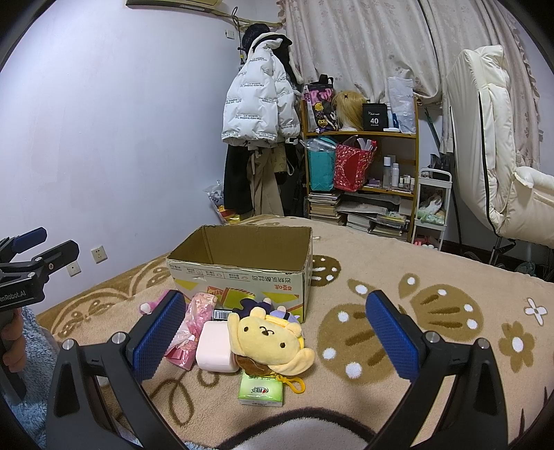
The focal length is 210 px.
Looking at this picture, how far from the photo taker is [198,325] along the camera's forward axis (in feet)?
0.96

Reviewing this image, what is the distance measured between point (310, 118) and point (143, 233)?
1261 mm

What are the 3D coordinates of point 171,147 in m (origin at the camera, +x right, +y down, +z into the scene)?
(-0.673, -0.530, 1.187)

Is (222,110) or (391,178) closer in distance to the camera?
(391,178)

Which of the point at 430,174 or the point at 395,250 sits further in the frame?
the point at 430,174

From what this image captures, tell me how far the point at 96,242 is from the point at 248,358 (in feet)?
4.11

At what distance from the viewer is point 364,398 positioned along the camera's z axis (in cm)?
19.3

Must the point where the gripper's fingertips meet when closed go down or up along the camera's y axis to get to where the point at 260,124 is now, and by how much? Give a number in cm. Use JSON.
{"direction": "up", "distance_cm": 58.2}

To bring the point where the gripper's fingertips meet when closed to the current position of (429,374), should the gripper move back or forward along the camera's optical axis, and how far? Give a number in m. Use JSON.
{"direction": "back", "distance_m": 0.086}

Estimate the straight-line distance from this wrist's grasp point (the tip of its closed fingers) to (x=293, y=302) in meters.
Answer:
0.20

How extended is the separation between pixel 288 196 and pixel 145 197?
94.9 centimetres

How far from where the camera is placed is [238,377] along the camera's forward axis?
24.6cm

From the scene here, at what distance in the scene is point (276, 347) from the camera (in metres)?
0.22

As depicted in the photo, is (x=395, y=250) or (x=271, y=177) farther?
(x=271, y=177)

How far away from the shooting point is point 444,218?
892 mm

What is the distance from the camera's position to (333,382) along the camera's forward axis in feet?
0.74

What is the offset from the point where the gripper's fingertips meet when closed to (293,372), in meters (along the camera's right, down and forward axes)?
(0.019, 0.131, 0.081)

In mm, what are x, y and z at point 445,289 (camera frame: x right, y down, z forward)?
(358, 127, 334)

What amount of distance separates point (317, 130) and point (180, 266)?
115.3cm

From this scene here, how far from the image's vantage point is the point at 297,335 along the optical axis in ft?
0.78

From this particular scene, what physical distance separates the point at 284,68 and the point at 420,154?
1.02m

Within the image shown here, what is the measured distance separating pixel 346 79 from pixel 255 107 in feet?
2.21

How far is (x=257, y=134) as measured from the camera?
103.4cm

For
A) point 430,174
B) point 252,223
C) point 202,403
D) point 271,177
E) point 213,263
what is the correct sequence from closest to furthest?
point 202,403 → point 213,263 → point 252,223 → point 430,174 → point 271,177

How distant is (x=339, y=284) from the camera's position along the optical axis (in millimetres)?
415

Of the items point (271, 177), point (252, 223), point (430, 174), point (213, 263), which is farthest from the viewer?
point (271, 177)

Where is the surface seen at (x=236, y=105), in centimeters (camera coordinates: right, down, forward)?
(-21.3, -66.5, 99.4)
